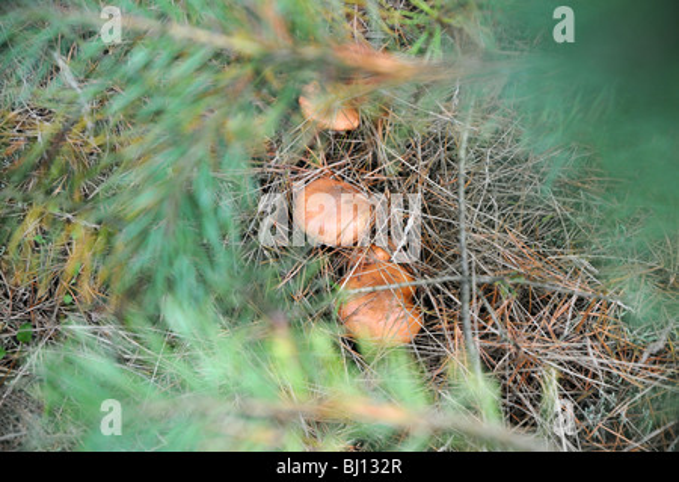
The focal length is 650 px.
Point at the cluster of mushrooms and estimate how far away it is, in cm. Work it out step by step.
Position in the image: (347, 228)
Edges: (302, 92), (390, 343)
Size in the image = √((390 − 302)² + (343 − 92)²) = 266 px
Physical size ≈ 22.0 cm
Distance = focal length × physical size / size in the image = 650 × 22.0 / 266 = 53.8 cm
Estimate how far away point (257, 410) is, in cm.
47.1
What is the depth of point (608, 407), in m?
0.53
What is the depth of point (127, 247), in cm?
47.4
